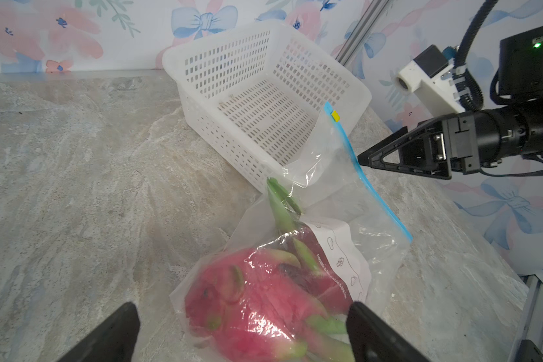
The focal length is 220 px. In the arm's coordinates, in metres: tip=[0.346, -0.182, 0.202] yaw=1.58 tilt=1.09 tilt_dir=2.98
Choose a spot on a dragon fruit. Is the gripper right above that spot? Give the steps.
Dragon fruit: pixel (263, 322)
Going straight down, the gripper lands at: (192, 330)
Gap right in the picture ≈ 0.043 m
Gap up in the picture ≈ 0.002 m
Picture right, in the arm's axes = (cos(yaw), sin(yaw)) = (cos(1.58), sin(1.58)) = (-0.009, 1.000)
Picture up, in the arm's axes = (-sin(yaw), cos(yaw)) = (-1.000, -0.009)
Move = gap right * picture right + gap up * picture up = 0.043 * (-0.009, 1.000) + 0.002 * (-1.000, -0.009) = (-0.002, 0.043) m
New position = tip + move = (0.346, -0.182) + (-0.002, 0.043) = (0.344, -0.139) m
Length of the move = sqrt((-0.002)^2 + 0.043^2) = 0.043 m
Lined up (within 0.02 m)? 0.043 >= 0.02, so no
